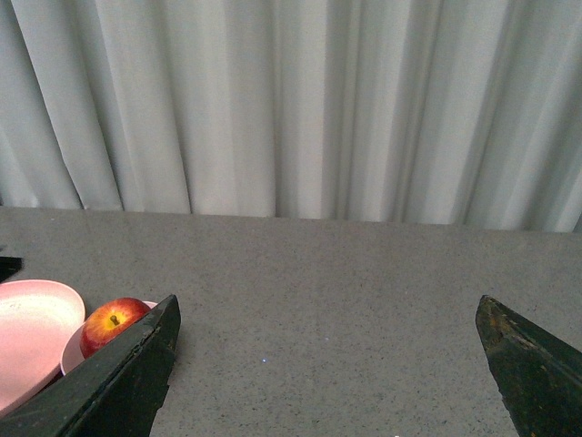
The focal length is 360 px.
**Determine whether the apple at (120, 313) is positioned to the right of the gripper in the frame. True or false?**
false

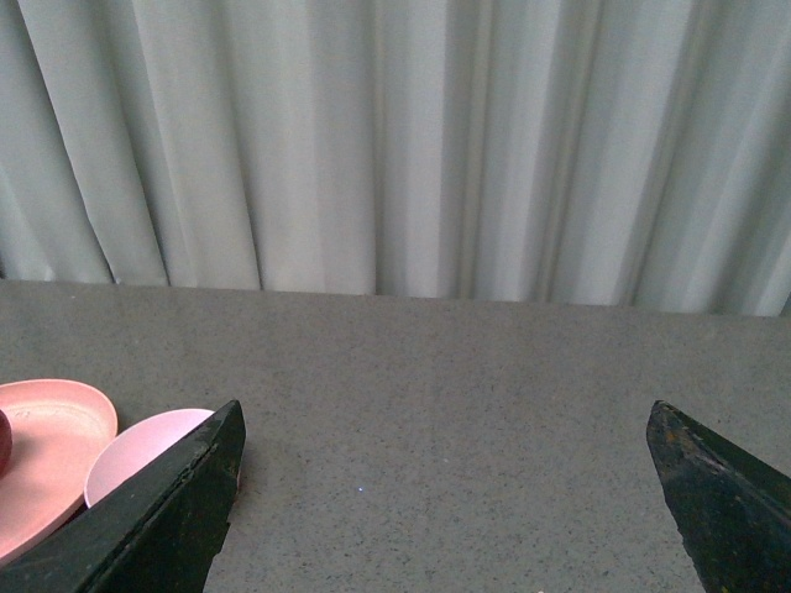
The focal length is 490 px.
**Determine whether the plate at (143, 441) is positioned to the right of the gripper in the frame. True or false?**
false

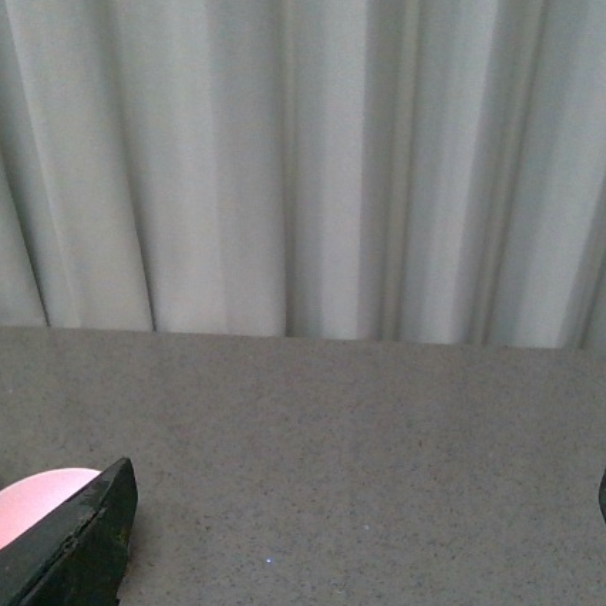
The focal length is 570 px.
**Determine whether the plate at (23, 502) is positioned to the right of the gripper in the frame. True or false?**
false

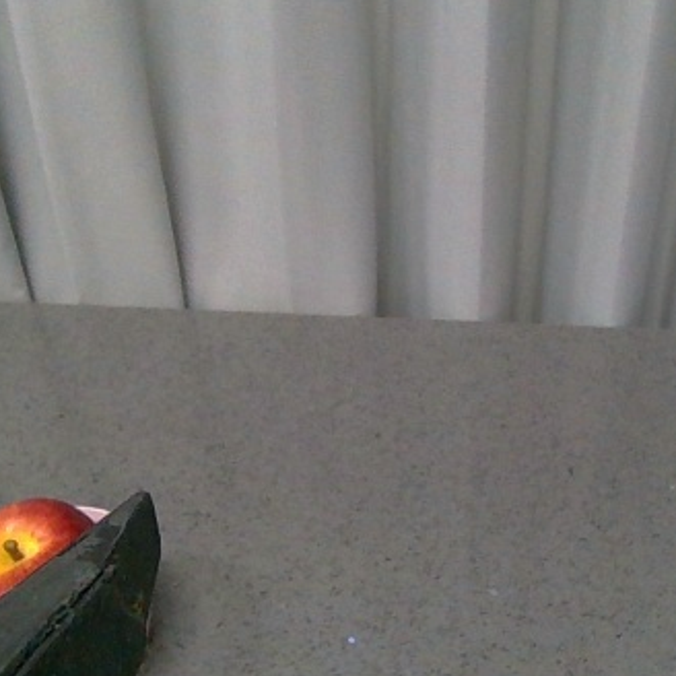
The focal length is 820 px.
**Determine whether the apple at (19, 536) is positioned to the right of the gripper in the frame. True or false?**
false

